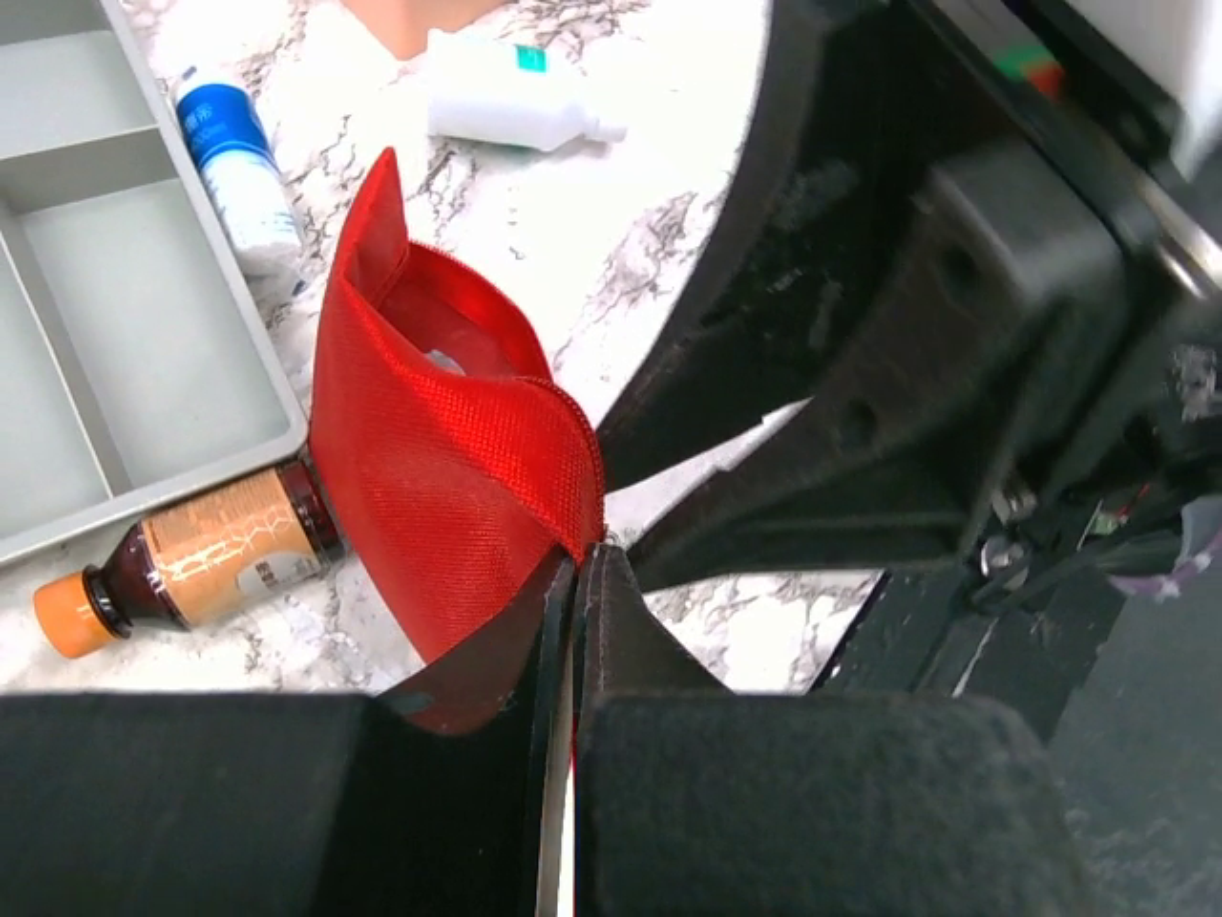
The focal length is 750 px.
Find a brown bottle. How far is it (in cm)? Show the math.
Position in the image: (210, 554)
Edges: (160, 513), (208, 621)
Span in pixels = √((208 - 160)² + (621 - 513)²) = 118 px
Physical span ≈ 4.2 cm
Distance from the camera = focal length · physical span / span in pixels = 750 · 4.2 / 118 = 26.7 cm
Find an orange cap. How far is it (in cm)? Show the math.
Position in the image: (69, 621)
Edges: (52, 581), (87, 651)
Span in pixels = √((87 - 52)² + (651 - 581)²) = 78 px
Physical span ≈ 2.7 cm
Distance from the camera = focal length · physical span / span in pixels = 750 · 2.7 / 78 = 26.0 cm
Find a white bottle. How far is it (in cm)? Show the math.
Position in the image: (493, 90)
Edges: (425, 80), (599, 106)
Span in pixels = √((599 - 425)² + (106 - 80)²) = 176 px
Physical span ≈ 8.3 cm
Distance from the camera = focal length · physical span / span in pixels = 750 · 8.3 / 176 = 35.4 cm
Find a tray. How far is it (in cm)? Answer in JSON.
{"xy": [146, 392], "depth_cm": 30.7}
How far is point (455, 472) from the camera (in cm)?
15.1
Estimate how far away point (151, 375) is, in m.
0.309
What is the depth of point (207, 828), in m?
0.030
